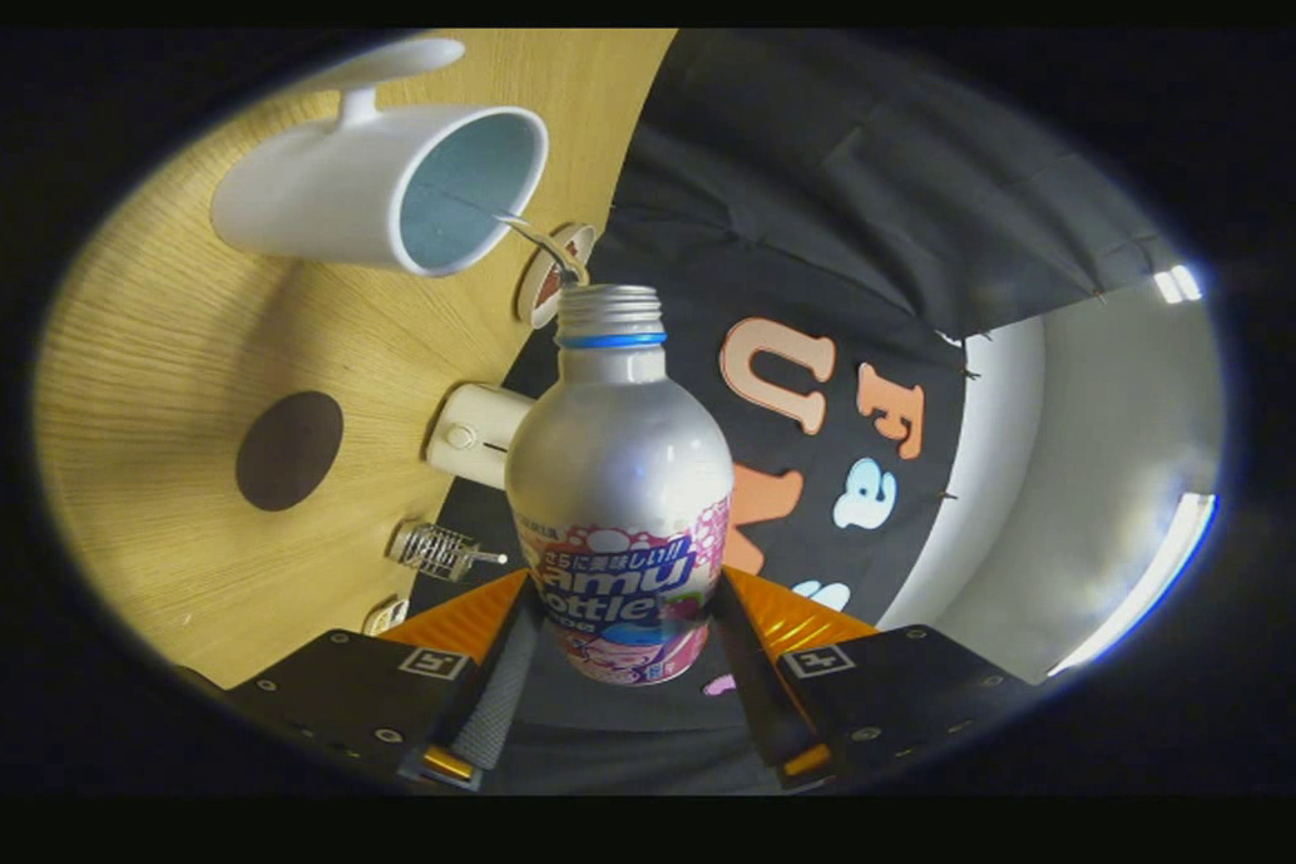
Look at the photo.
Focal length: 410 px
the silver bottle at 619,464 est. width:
0.060 m
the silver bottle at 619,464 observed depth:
0.093 m
